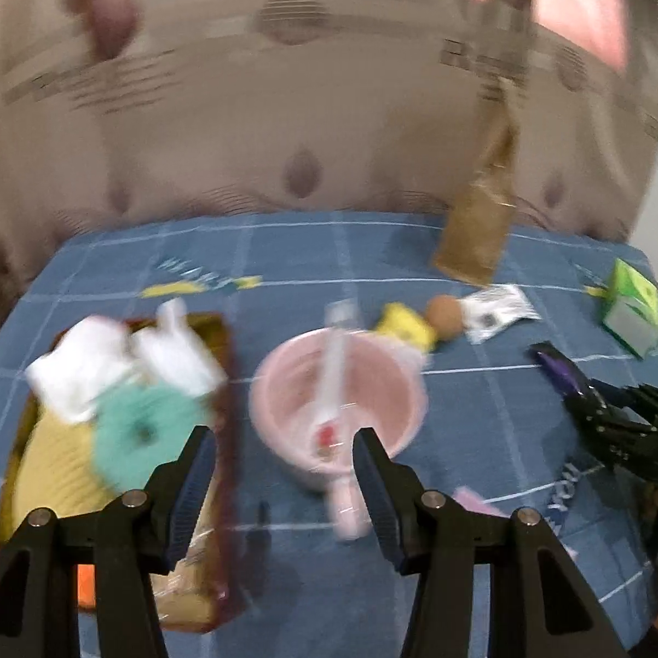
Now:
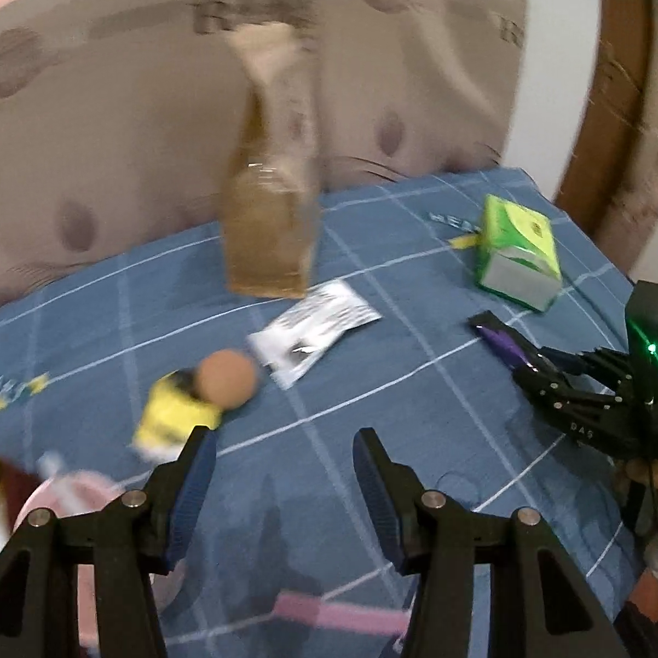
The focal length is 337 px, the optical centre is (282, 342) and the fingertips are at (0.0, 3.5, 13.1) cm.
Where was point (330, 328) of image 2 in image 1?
[510, 311]
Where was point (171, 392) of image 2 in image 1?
[407, 311]
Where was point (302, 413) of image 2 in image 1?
[485, 363]
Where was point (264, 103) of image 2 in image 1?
[514, 140]
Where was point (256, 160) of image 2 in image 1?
[487, 176]
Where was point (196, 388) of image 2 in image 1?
[428, 314]
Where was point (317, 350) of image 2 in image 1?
[500, 324]
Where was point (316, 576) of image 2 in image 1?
[478, 488]
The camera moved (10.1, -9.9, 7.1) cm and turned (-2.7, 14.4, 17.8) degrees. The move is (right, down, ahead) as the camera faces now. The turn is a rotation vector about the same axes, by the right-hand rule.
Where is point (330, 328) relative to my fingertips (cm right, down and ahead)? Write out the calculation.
In image 1: (510, 311)
Lens distortion: too large to triangulate
Depth: about 28.4 cm
Right of the camera = (x - centre x) * depth / focal length = (330 - 282) * 28.4 / 337 = 4.0 cm
Down from the camera = (y - centre y) * depth / focal length = (328 - 342) * 28.4 / 337 = -1.2 cm
Offset = (right, down, depth) - fingertips = (4.0, -1.2, 28.4) - (0.0, 3.5, 13.1) = (4.0, -4.7, 15.3) cm
Would closing now pinch that exact spot? no
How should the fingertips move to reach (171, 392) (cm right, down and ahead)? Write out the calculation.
In image 1: (407, 311)
Lens distortion: too large to triangulate
Depth: about 23.1 cm
Right of the camera: about -8.0 cm
Down from the camera: about 3.6 cm
Offset = (right, down, depth) - fingertips = (-8.0, 3.6, 23.1) - (0.0, 3.5, 13.1) = (-8.0, 0.1, 10.0) cm
Would closing now pinch that exact spot? no
